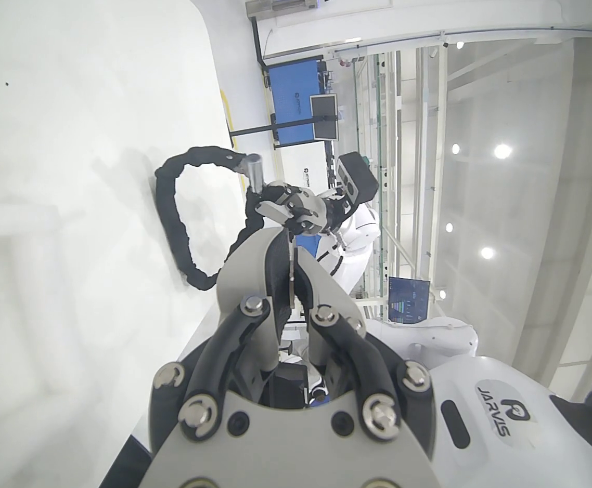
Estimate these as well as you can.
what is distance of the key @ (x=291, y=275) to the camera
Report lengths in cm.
12.5 centimeters
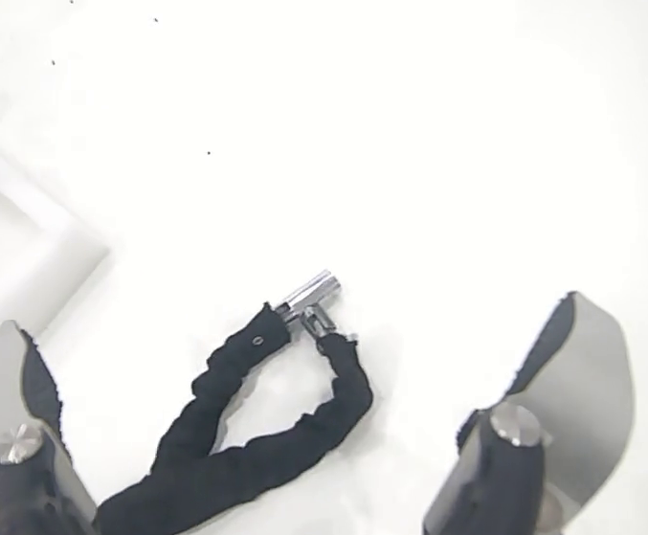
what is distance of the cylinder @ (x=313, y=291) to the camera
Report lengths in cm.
30.1 centimeters
